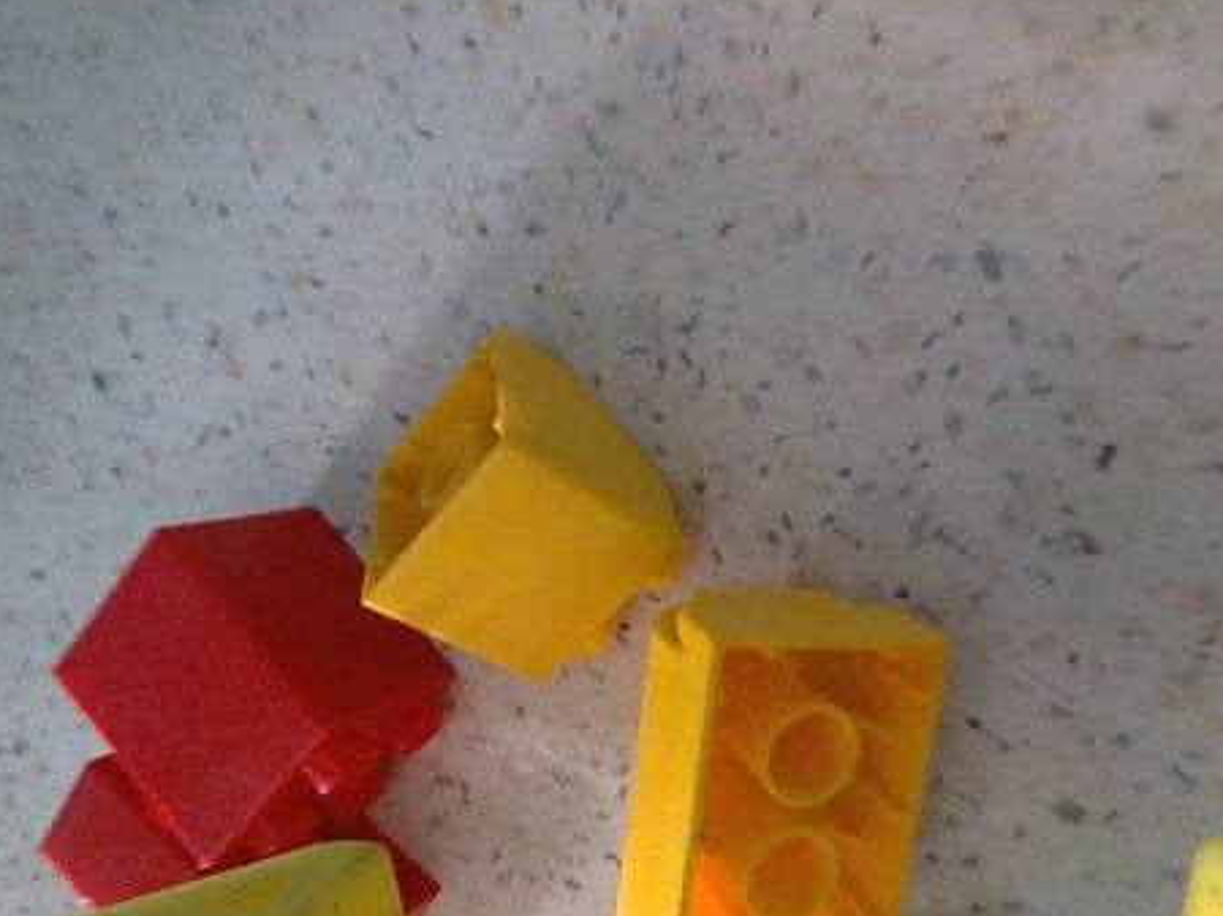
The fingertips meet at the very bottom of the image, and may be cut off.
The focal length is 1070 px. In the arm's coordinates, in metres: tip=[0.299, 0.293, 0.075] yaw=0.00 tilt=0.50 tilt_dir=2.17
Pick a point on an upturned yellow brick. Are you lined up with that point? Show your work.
Upturned yellow brick: pixel (778, 789)
Spot straight below the gripper: (884, 762)
Gap right in the picture ≈ -0.011 m
Gap up in the picture ≈ -0.001 m
Picture right, in the arm's axes = (cos(yaw), sin(yaw)) = (cos(0.00), sin(0.00)) = (1.000, 0.000)
Picture up, in the arm's axes = (-sin(yaw), cos(yaw)) = (0.000, 1.000)
Move = gap right · picture right + gap up · picture up = -0.011 · (1.000, 0.000) + (-0.001) · (0.000, 1.000) = (-0.011, -0.001) m
New position = tip + move = (0.299, 0.293) + (-0.011, -0.001) = (0.288, 0.292) m
Distance to move = √((-0.011)² + (-0.001)²) = 0.011 m
Lined up (within 0.02 m)? 0.011 < 0.02, so yes
